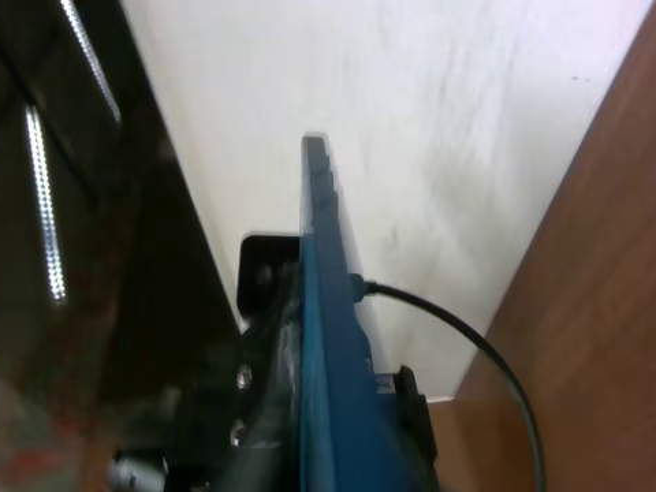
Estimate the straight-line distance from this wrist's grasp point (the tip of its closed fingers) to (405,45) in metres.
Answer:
0.32

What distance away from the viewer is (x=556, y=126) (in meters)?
0.42

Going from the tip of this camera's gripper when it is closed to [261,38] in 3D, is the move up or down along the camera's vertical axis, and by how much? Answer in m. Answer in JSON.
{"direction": "up", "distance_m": 0.190}

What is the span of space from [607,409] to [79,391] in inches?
63.31

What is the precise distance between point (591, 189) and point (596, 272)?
80 millimetres

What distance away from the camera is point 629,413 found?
0.39 meters

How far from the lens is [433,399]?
36.67 inches

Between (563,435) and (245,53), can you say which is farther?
(563,435)

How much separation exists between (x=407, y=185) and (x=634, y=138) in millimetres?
197

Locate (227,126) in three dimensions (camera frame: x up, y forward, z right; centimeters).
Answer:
(10.5, 39.0, -8.8)

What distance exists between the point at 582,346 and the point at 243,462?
1.590ft

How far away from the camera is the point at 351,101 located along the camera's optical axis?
379 mm

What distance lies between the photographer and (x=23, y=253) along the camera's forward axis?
4.422 ft

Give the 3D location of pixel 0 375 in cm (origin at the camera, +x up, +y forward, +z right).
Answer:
(-41.6, 141.3, -105.4)

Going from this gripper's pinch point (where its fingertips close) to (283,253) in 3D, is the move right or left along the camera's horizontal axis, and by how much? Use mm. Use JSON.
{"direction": "left", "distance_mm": 22}

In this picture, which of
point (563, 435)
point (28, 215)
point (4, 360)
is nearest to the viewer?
point (563, 435)

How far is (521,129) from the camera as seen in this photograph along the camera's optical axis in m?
0.42

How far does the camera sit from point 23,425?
1.52 metres

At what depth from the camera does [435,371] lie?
2.671 feet

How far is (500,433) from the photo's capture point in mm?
686

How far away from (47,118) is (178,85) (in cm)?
95.4

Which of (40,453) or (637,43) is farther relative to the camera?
(40,453)

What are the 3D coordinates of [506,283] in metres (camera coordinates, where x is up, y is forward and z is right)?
(-0.052, 0.611, 0.246)

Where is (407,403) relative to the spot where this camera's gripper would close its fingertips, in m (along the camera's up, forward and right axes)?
(-0.032, 0.091, 0.034)

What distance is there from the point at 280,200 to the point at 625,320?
1.113ft

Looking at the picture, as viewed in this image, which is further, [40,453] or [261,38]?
[40,453]

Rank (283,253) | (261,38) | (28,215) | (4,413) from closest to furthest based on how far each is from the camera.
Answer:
(283,253) < (261,38) < (28,215) < (4,413)
